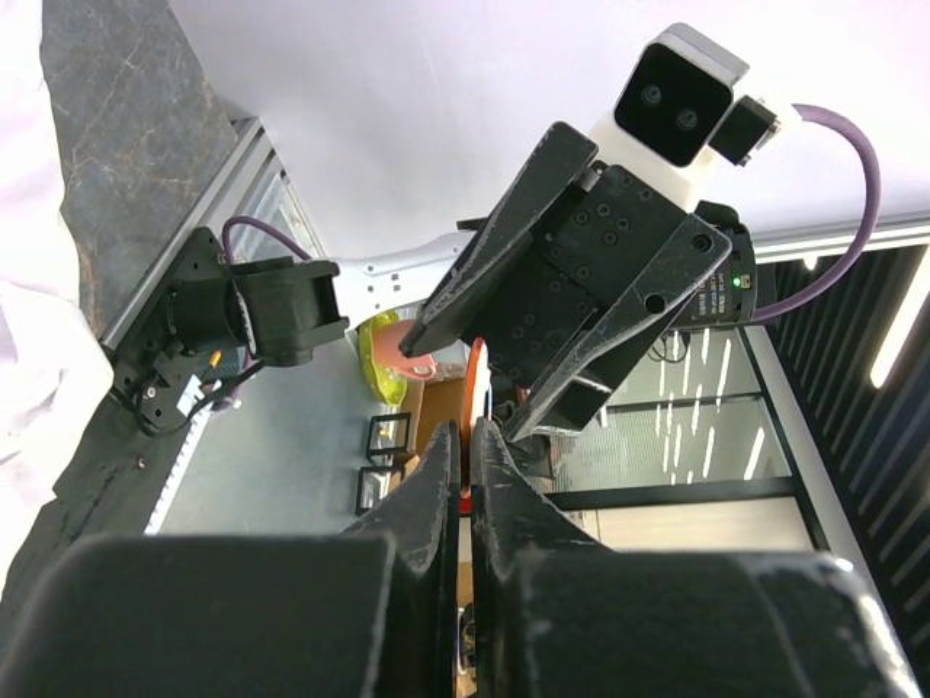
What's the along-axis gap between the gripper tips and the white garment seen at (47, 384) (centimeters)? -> 13.6
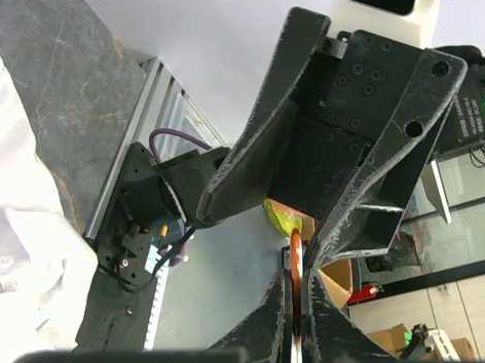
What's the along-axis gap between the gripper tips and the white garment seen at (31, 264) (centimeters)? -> 10.0
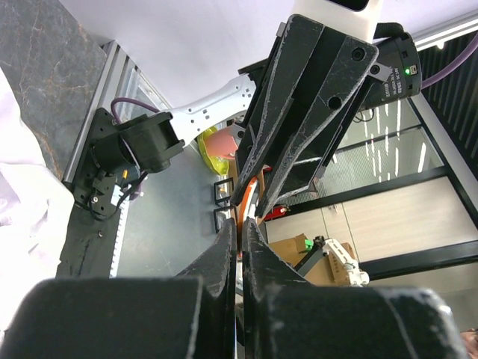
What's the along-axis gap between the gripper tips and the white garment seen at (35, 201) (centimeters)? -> 11.3
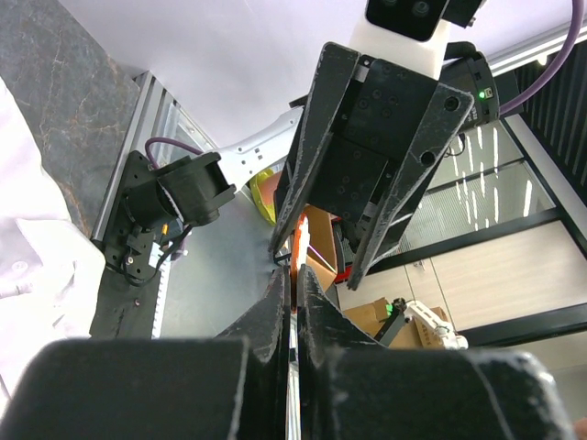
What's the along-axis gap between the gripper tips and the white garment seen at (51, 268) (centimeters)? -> 11.3
